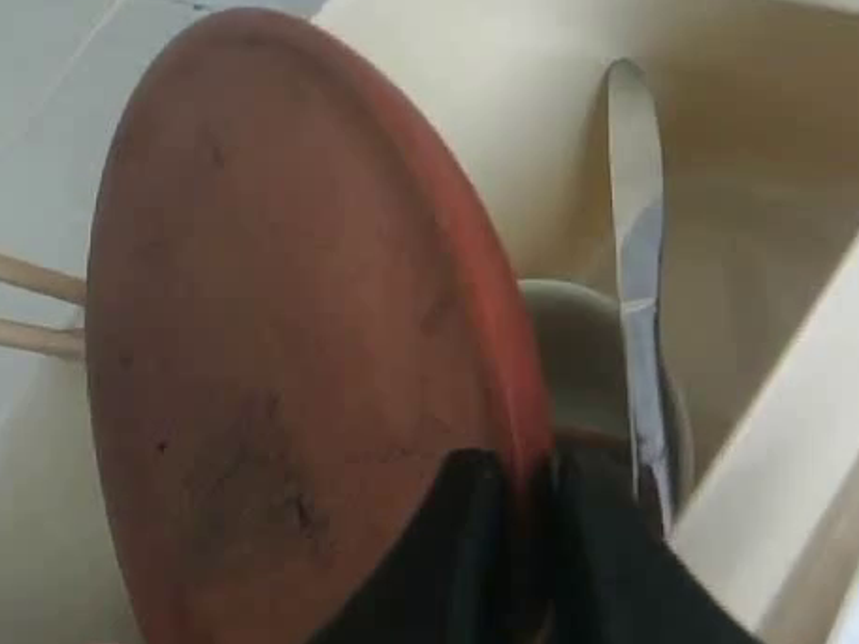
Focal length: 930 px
in-plane offset from the gripper axis to the slim metal knife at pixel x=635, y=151 ... right by 3.7 cm, then up by 0.4 cm
distance from camera to the slim metal knife ... 29.4 cm
